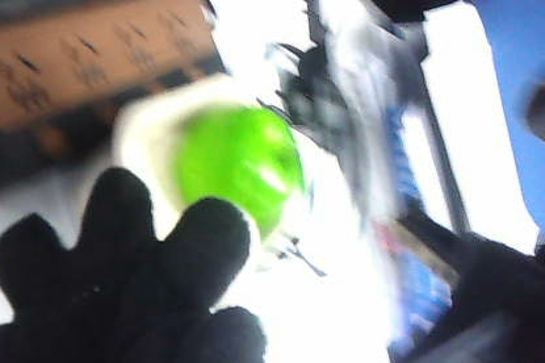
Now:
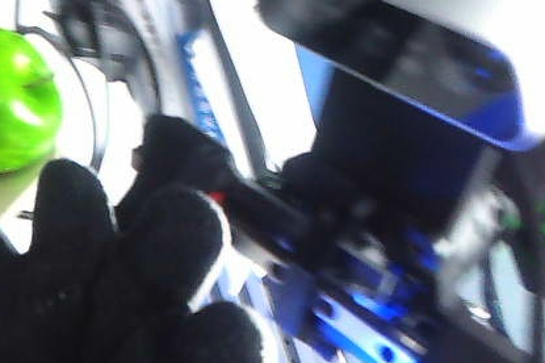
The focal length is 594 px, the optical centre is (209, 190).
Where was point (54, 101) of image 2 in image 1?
[293, 170]
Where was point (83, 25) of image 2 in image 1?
[306, 102]
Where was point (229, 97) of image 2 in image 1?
[437, 169]
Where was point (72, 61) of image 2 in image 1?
[294, 131]
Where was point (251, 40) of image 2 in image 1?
[463, 116]
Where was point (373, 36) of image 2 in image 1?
out of view
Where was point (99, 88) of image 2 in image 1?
[313, 157]
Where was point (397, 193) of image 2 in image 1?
out of view
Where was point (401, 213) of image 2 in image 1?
out of view
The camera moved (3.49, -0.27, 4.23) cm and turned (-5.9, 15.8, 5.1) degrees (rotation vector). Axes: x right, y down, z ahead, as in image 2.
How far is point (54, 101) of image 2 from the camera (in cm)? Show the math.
Match in image 1: (293, 170)
Lens distortion: small
Without the rotation = (293, 170) rotated by (5.9, -15.8, -5.1) degrees = (123, 108)
Disparity in x = 123 - 54 = 69 px
Pixels from centre = 123 - 209 = -86 px
Depth = (focal length × move right - pixels from centre × move ahead) / disparity = (594 × 3.49 - (-86) × 4.23) / 69 = (2073.06 - (-363.78)) / 69 = 2436.84 / 69 = 35.3 cm
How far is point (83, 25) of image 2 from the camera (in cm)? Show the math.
Match in image 1: (306, 102)
Lens distortion: small
Without the rotation = (306, 102) rotated by (5.9, -15.8, -5.1) degrees = (130, 37)
Disparity in x = 130 - 83 = 47 px
Pixels from centre = 130 - 209 = -79 px
Depth = (focal length × move right - pixels from centre × move ahead) / disparity = (594 × 3.49 - (-79) × 4.23) / 47 = (2073.06 - (-334.17)) / 47 = 2407.23 / 47 = 51.2 cm
